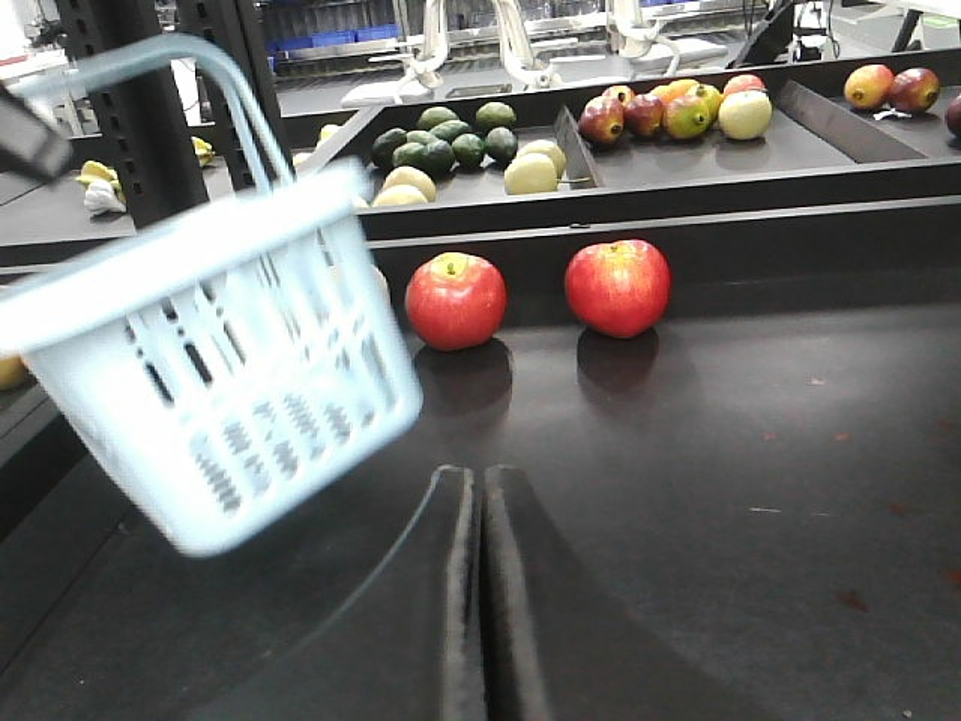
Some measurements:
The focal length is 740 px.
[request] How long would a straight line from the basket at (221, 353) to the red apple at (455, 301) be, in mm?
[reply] 321
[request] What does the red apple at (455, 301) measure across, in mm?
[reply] 96
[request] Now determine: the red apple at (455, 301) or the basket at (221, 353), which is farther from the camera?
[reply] red apple
